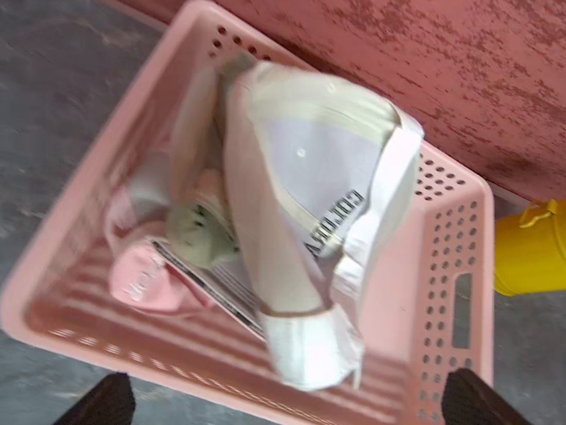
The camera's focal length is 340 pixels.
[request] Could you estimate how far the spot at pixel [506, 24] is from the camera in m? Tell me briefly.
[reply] From where the picture was taken, the spot at pixel [506, 24] is about 0.304 m away.
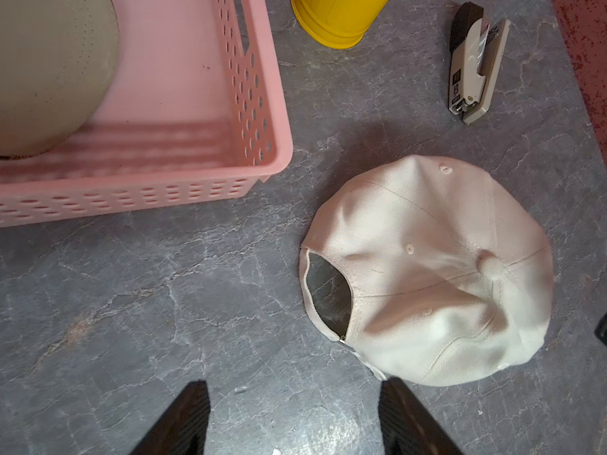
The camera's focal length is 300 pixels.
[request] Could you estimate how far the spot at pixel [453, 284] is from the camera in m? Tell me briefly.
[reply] From where the picture was taken, the spot at pixel [453, 284] is about 0.203 m away.
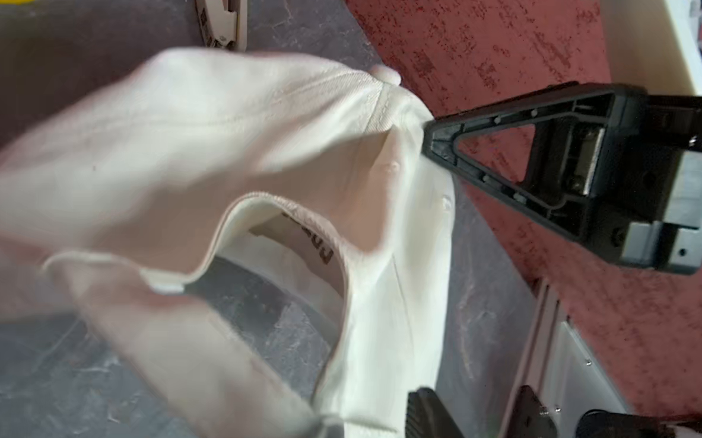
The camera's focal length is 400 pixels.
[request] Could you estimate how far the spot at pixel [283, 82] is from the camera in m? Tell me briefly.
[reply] From where the picture was taken, the spot at pixel [283, 82] is about 0.165 m away.
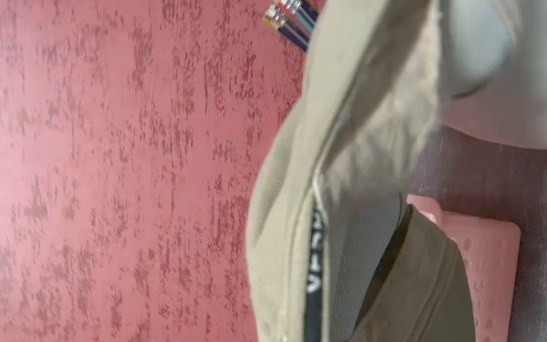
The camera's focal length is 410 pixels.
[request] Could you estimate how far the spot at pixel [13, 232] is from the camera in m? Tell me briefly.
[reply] From where the picture was taken, the spot at pixel [13, 232] is about 0.511 m away.
